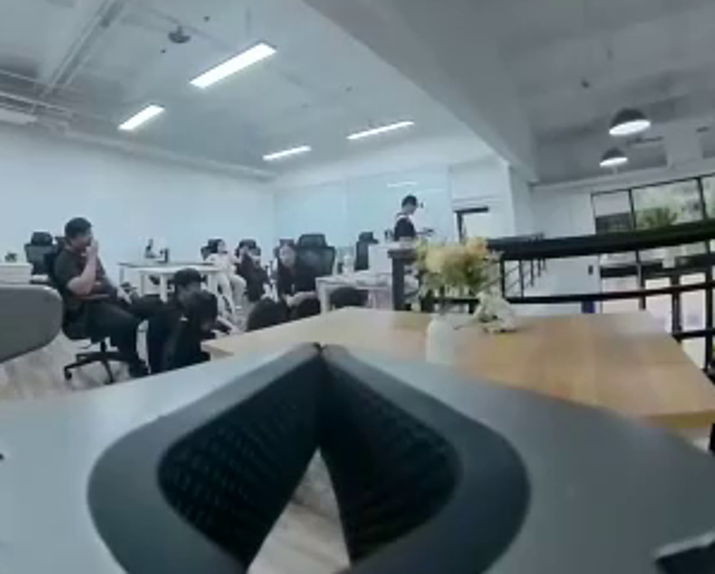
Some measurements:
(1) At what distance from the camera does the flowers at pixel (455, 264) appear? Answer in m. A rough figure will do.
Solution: 0.87 meters
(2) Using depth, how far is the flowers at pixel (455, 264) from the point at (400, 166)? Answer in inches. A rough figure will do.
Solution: 216 inches
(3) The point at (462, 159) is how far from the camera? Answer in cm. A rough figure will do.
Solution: 554 centimeters
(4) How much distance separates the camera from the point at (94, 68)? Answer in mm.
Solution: 3671 millimeters
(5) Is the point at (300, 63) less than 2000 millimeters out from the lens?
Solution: Nope
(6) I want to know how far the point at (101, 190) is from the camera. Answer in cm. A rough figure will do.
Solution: 520 centimeters
